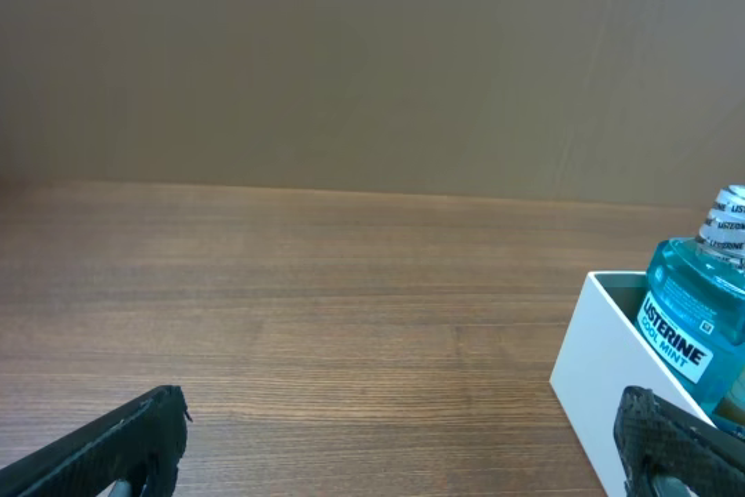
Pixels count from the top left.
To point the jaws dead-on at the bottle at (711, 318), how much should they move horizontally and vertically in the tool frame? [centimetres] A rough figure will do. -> 16 cm to the right, 6 cm down.
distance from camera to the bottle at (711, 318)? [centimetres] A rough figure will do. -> 23 cm.
